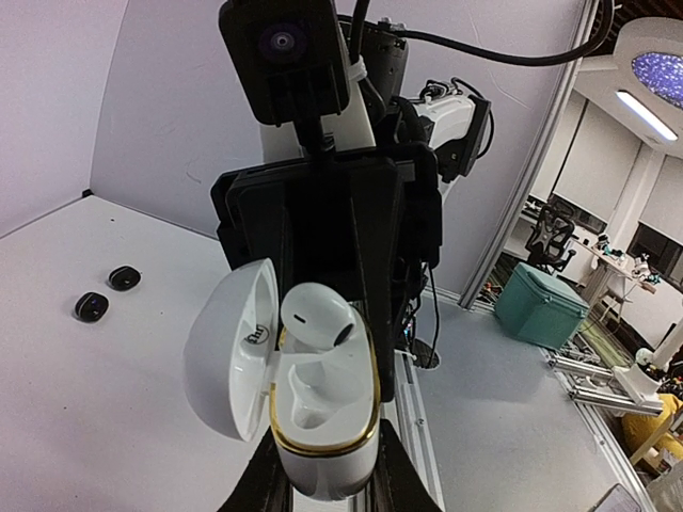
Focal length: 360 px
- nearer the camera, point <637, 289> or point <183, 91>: point <183, 91>
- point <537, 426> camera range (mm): 550
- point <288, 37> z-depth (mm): 98
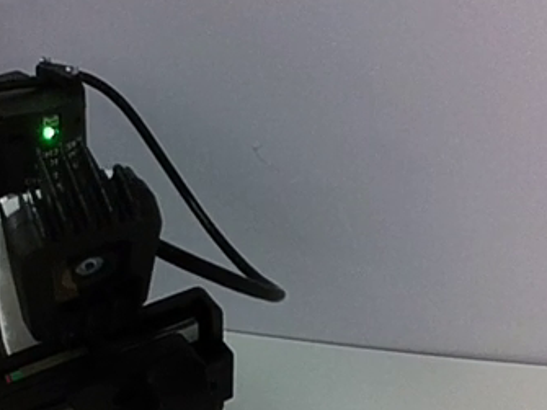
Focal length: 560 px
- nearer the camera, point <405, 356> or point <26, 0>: point <26, 0>
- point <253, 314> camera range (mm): 638
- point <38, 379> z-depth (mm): 161
